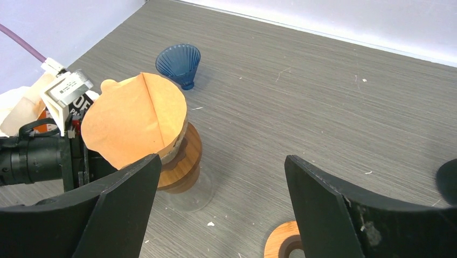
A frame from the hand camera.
Please report the left/right offset of the blue ribbed cone from the gripper. Answer in cm.
Left by 9.7 centimeters.
Along the approach axis only, how far from the fingertips to the blue ribbed cone in cm?
Roughly 35.9 centimeters.
